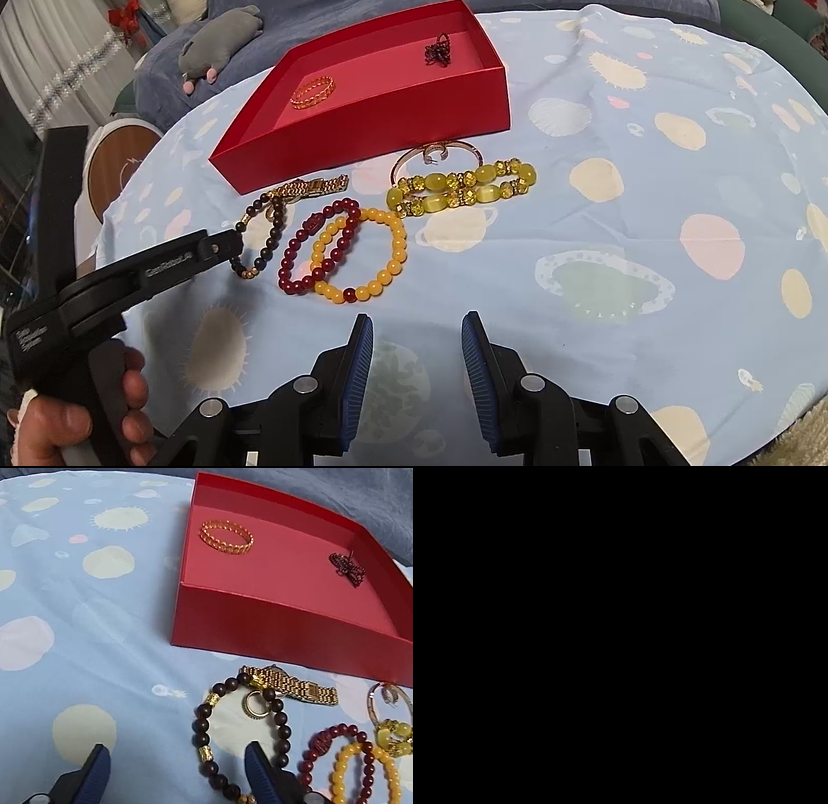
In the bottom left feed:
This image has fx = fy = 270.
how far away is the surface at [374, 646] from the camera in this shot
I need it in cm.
Looks like 16.0 cm.
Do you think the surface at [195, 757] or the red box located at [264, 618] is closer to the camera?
Going with the surface at [195, 757].
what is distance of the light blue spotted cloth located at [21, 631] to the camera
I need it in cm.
Depth: 15.2 cm.
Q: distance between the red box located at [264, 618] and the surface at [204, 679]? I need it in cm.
Just about 4.9 cm.
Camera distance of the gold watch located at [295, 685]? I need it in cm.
It's about 16.5 cm away.
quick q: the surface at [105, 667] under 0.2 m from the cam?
yes
